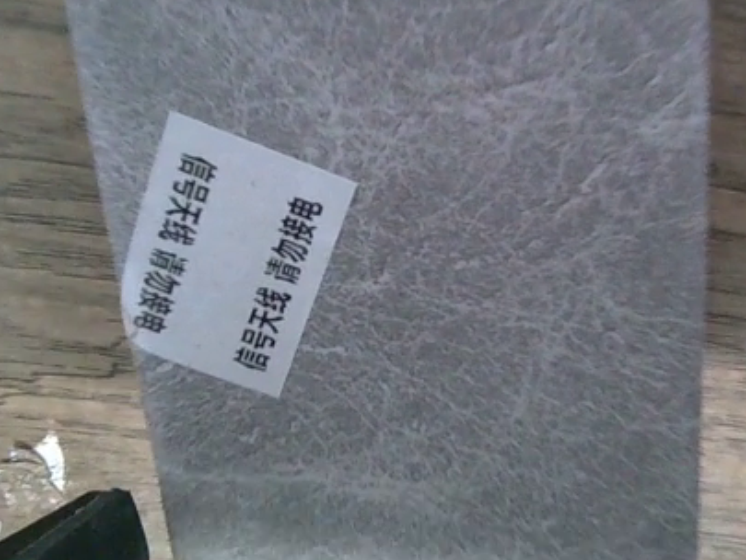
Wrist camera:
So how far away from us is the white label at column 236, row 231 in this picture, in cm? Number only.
7.3
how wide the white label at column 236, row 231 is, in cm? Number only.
1.9
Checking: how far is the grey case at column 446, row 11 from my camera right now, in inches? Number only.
2.7
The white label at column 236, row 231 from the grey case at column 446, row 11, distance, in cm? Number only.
3.0
